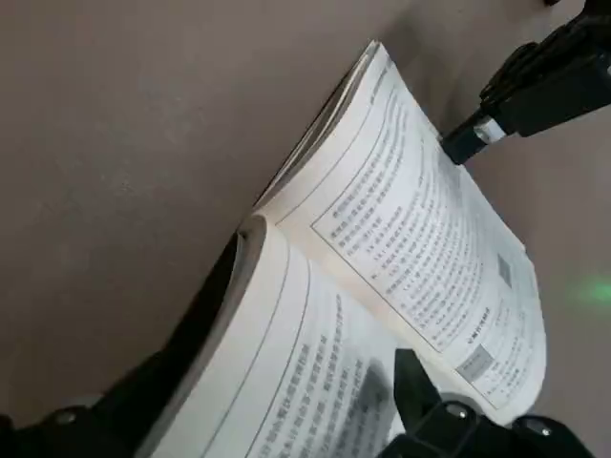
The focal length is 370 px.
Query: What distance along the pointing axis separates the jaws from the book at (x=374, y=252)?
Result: 3.8 centimetres ahead.
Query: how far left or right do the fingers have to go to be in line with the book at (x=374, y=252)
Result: I'd say 4.2 centimetres to the right.
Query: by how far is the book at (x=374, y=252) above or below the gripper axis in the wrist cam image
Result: About 3.7 centimetres up.
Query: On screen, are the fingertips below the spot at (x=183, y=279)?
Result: Yes.
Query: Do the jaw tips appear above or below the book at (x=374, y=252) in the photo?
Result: The jaw tips appear below the book at (x=374, y=252) in the photo.
